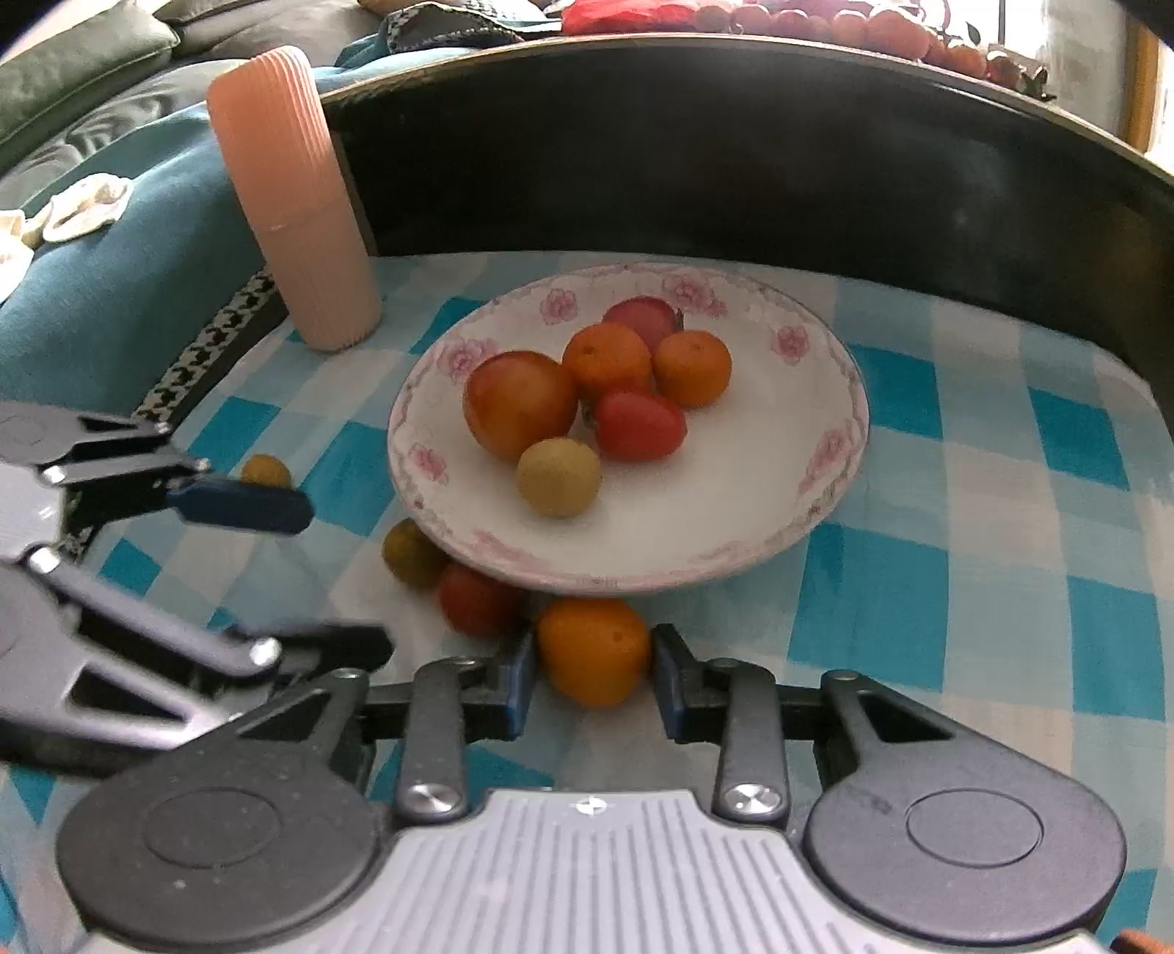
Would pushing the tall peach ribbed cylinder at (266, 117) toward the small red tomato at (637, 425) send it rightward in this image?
yes
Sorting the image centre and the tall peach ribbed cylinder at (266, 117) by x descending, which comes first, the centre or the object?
the centre
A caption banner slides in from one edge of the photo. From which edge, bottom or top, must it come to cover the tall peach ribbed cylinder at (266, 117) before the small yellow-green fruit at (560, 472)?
top
